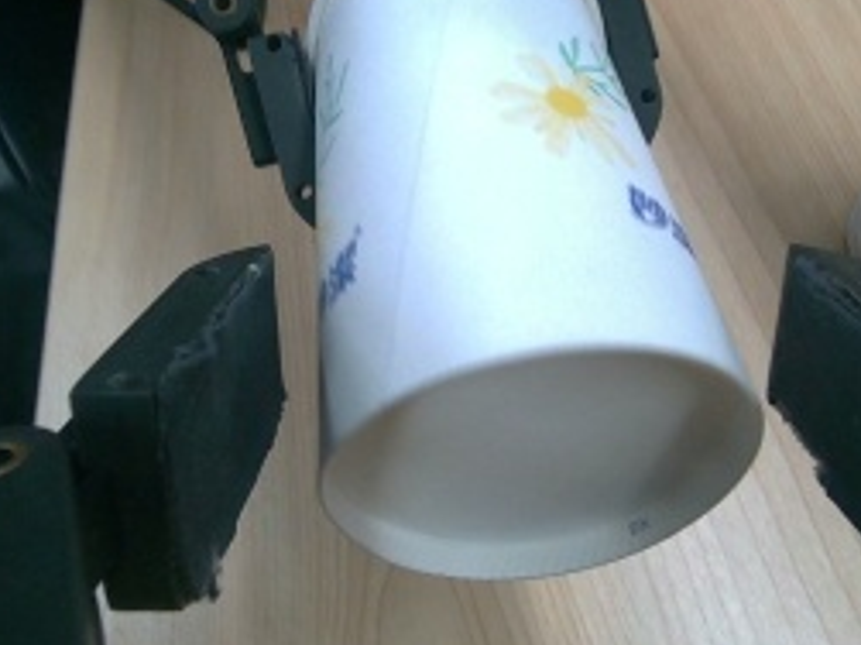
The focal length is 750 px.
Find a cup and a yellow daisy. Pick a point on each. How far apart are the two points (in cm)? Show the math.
Cup: pixel (540, 406), depth ≈ 7.4 cm
Yellow daisy: pixel (557, 104), depth ≈ 10.8 cm
Gap across the image ≈ 3.7 cm
Depth gap = 10.8 - 7.4 = 3.4 cm
Total distance = sqrt(gap across the image^2 + depth gap^2) = sqrt(3.7^2 + 3.4^2) = 5.0 cm
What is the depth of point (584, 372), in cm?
8.1
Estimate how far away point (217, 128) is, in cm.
27.2
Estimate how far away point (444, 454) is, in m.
0.077
